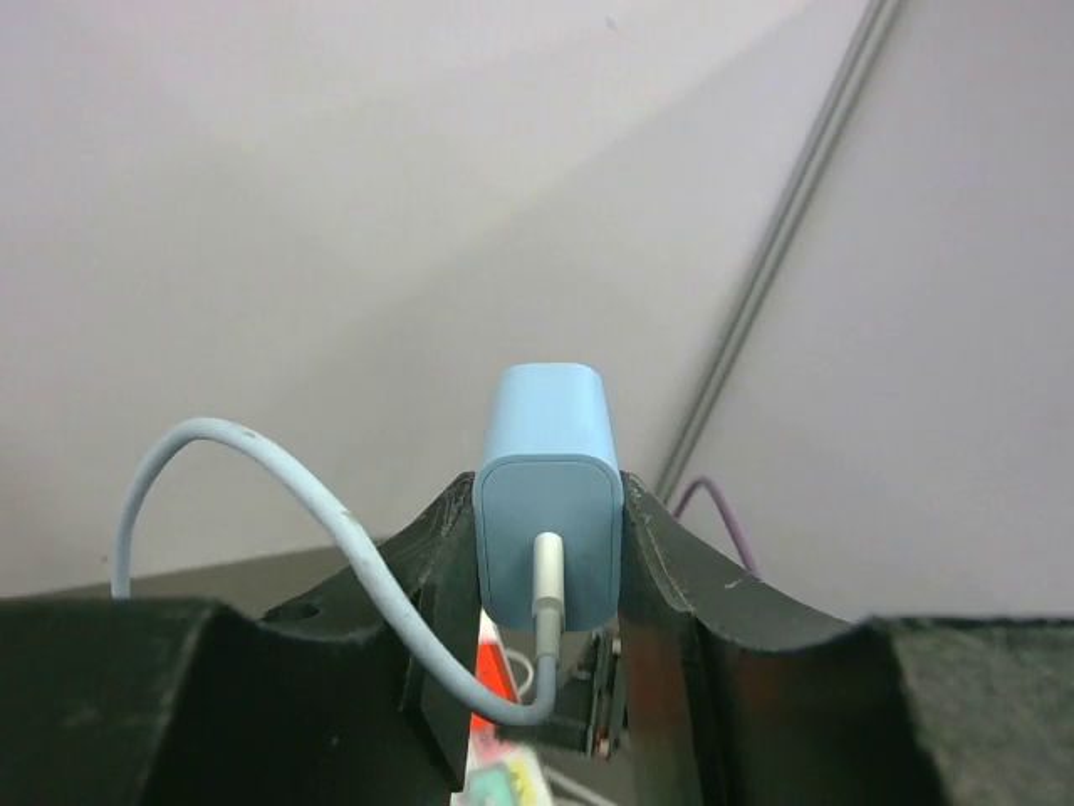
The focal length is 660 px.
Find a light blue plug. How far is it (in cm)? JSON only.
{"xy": [549, 471], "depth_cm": 12.1}
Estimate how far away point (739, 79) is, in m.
0.79
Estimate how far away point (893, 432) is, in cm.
84.3
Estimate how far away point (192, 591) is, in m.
0.79
